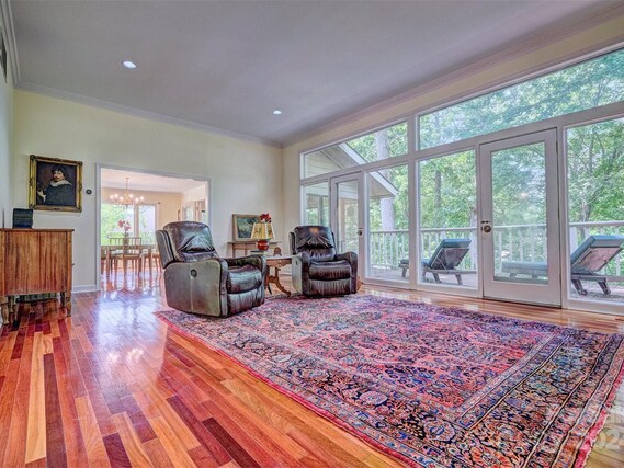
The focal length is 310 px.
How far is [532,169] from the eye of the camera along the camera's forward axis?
3.69 metres

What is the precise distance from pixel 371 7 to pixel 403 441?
3409 millimetres

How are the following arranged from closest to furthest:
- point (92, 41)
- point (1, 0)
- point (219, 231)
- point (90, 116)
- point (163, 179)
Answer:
1. point (1, 0)
2. point (92, 41)
3. point (90, 116)
4. point (219, 231)
5. point (163, 179)

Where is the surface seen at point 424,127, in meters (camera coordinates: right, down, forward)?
(1.71, -1.61, 4.72)

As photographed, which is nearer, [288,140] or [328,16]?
[328,16]

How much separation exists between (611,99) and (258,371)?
4.24 m

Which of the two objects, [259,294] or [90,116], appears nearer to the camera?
[259,294]

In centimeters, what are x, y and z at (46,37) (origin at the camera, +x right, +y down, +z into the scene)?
(-284, -210, 327)

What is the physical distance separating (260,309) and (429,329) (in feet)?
5.68

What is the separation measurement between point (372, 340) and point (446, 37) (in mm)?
3295

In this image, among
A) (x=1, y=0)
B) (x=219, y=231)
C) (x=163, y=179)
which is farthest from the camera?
(x=163, y=179)

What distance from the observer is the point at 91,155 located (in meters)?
4.73

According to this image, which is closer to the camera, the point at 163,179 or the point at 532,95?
the point at 532,95

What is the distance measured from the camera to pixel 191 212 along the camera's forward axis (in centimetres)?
1021

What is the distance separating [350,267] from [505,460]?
3052 millimetres

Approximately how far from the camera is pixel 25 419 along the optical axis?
4.37 ft

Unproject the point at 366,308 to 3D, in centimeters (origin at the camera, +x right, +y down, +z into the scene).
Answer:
(59, 81, 337)

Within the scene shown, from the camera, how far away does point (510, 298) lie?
149 inches

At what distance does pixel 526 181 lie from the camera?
3.72 metres

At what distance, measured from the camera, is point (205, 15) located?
2.99m

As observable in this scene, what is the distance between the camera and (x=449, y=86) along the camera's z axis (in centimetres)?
432

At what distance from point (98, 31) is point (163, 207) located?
26.2ft

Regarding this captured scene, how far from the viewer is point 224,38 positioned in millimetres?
3346
